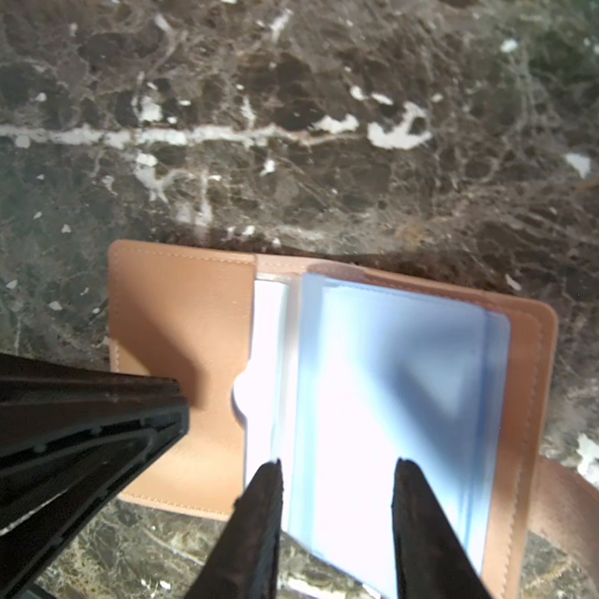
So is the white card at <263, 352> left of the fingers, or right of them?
left
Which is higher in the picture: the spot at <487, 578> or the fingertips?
the fingertips
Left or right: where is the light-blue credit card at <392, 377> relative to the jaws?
right
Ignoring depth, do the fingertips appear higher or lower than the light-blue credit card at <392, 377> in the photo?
lower
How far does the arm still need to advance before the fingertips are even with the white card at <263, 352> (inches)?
2.4
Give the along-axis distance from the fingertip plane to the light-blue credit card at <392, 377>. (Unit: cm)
4.5
